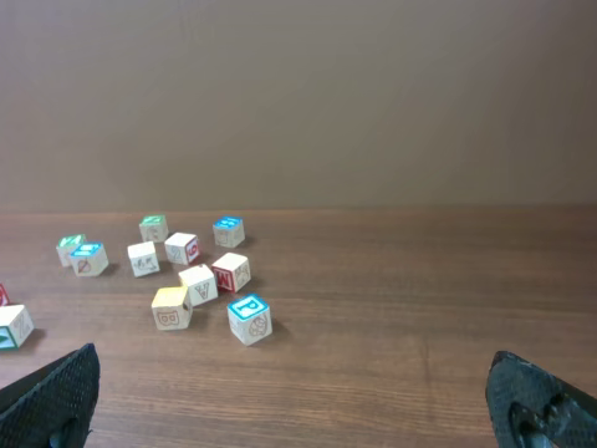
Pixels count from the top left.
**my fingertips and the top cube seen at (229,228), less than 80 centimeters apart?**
yes

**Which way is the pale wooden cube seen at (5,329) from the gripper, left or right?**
The pale wooden cube seen at (5,329)? left.

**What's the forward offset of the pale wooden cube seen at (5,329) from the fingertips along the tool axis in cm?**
22.7 centimeters from the fingertips.

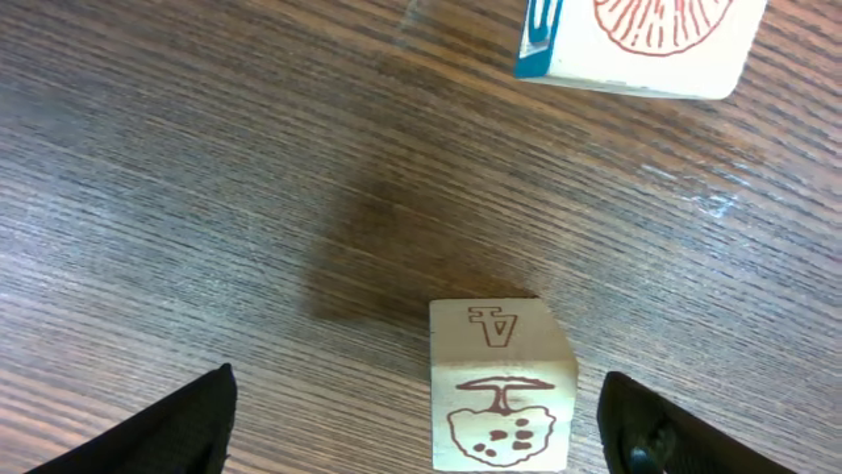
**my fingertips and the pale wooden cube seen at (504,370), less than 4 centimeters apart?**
yes

